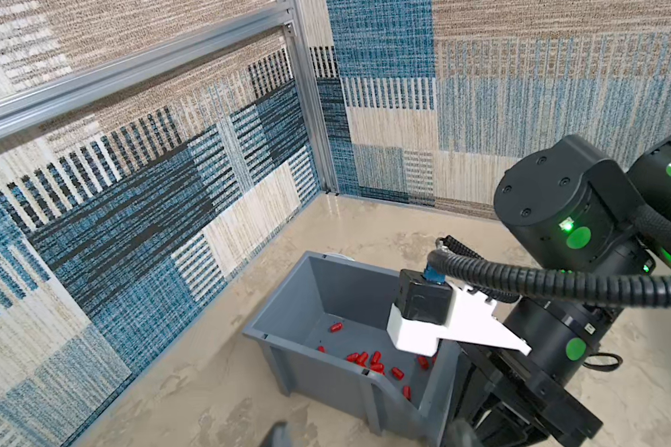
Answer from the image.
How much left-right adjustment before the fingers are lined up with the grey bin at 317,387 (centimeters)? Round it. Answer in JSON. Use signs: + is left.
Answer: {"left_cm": 7}
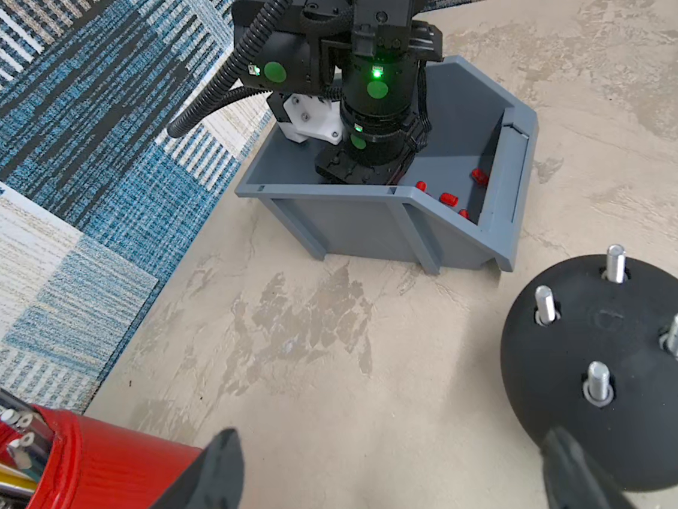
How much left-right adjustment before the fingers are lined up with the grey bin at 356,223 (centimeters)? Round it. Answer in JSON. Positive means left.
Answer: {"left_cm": 4}
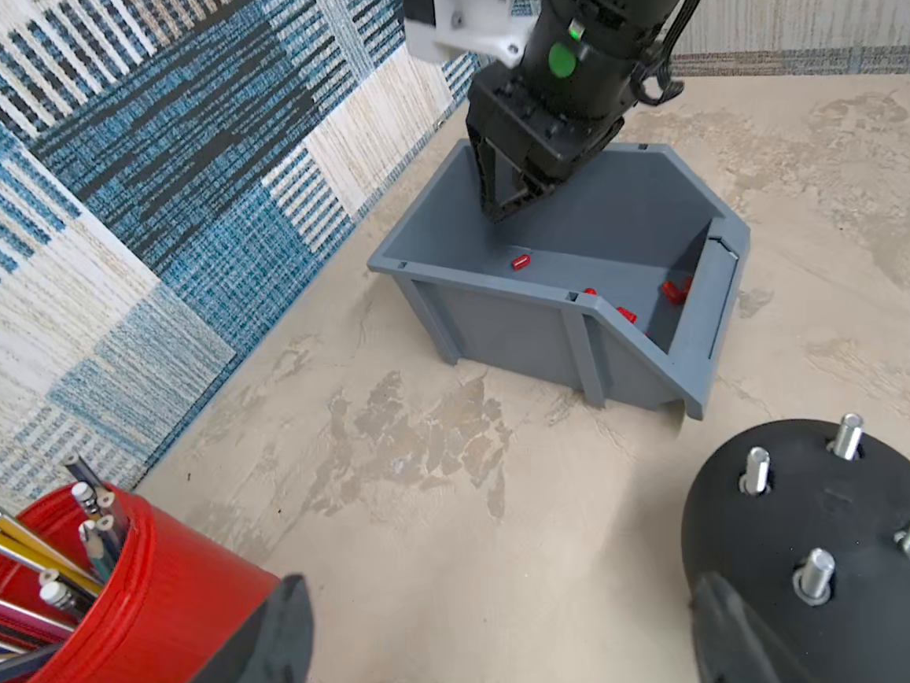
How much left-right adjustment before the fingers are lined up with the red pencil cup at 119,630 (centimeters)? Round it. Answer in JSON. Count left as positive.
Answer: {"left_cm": 18}
